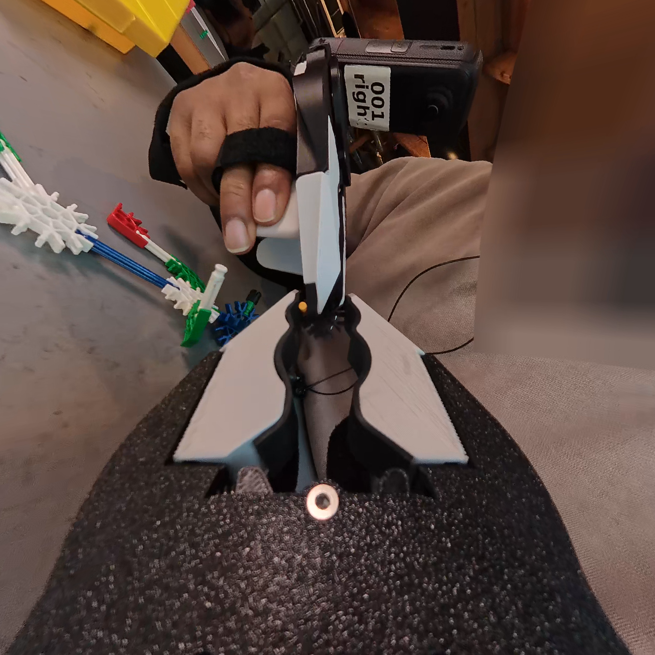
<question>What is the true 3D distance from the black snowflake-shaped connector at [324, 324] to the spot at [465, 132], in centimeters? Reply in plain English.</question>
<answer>The straight-line distance between the black snowflake-shaped connector at [324, 324] and the spot at [465, 132] is 521.4 centimeters.</answer>
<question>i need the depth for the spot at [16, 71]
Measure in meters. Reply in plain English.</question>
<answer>The camera sees the spot at [16, 71] at a depth of 0.173 meters.</answer>
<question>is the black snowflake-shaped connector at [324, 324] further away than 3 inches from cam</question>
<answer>yes</answer>
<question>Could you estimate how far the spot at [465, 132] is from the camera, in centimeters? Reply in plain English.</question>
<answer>The spot at [465, 132] appears at a camera distance of 401.5 centimeters.</answer>
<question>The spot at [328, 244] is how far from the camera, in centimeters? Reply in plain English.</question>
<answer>The camera is separated from the spot at [328, 244] by 13.2 centimeters.</answer>
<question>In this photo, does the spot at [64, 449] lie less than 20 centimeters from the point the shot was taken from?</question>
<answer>yes</answer>
